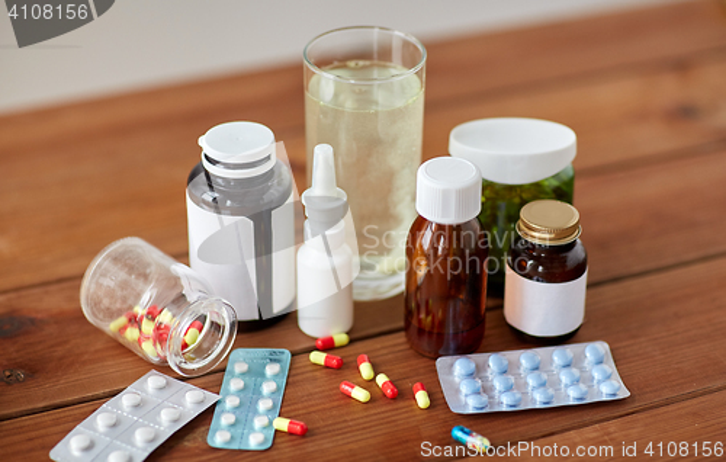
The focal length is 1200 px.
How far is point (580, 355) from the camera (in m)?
0.60
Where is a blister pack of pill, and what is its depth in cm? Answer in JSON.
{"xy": [530, 378], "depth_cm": 58.4}
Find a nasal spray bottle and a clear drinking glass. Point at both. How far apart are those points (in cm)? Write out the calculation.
Nasal spray bottle: at (324, 254), depth ≈ 59.8 cm
Clear drinking glass: at (370, 140), depth ≈ 61.1 cm
Gap across the image ≈ 6.3 cm
Depth gap = 61.1 − 59.8 = 1.3 cm
Straight-line distance = √(gap across the image² + depth gap²) = √(6.3² + 1.3²) = 6.4 cm
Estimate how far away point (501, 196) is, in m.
0.63
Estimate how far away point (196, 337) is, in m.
0.60
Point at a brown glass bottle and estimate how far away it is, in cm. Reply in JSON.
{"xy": [446, 262], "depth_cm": 58.7}
